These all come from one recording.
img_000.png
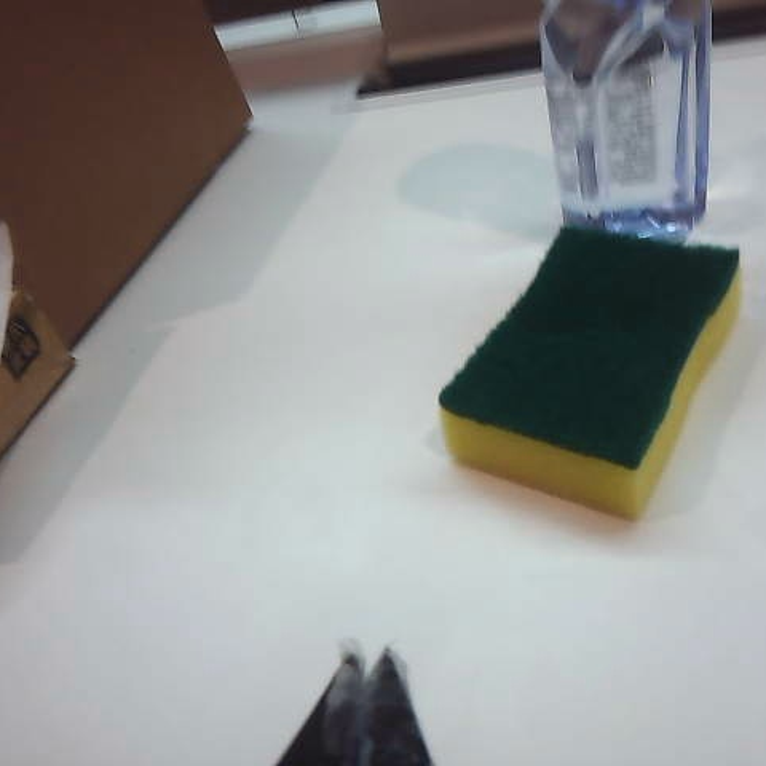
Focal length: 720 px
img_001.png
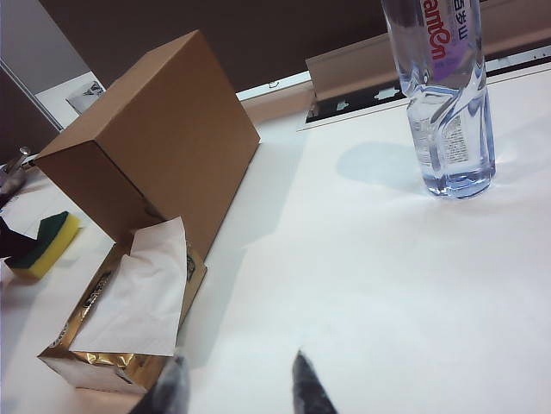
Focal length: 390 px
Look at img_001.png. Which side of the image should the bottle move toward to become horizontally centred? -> left
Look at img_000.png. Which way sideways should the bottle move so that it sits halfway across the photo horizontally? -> left
